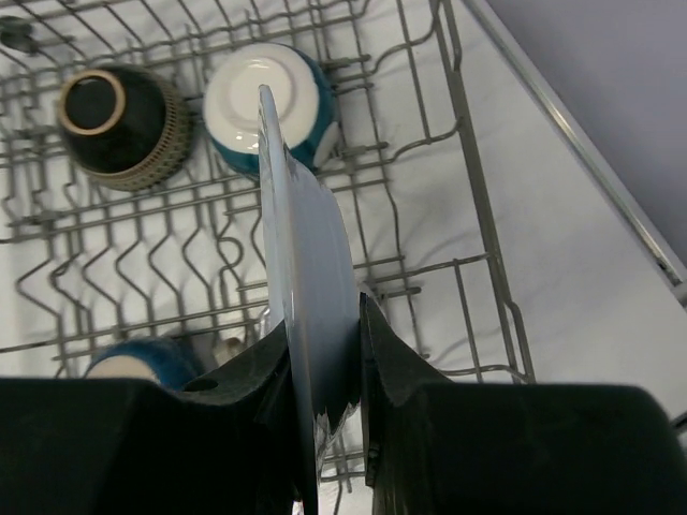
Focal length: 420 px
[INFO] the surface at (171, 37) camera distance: 40.3 cm.
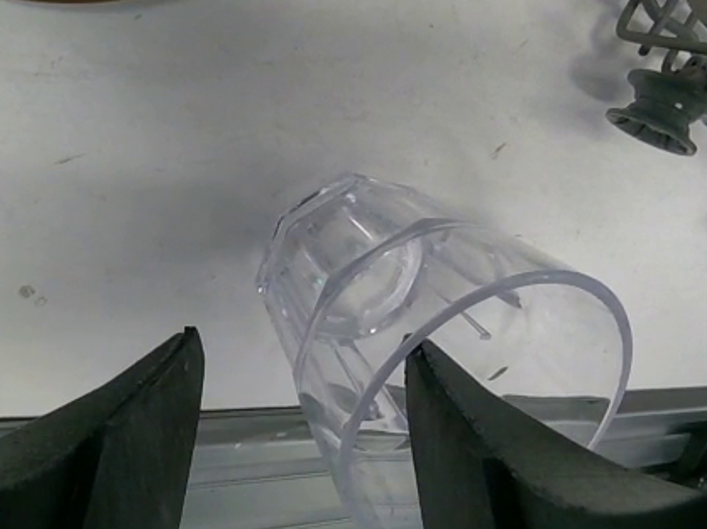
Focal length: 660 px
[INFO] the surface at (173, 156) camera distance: 18.9 cm.
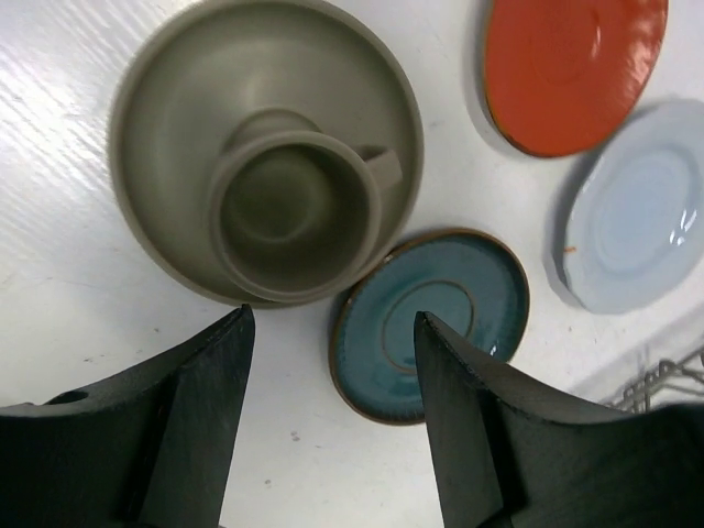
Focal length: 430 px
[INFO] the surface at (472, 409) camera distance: 8.0 cm.
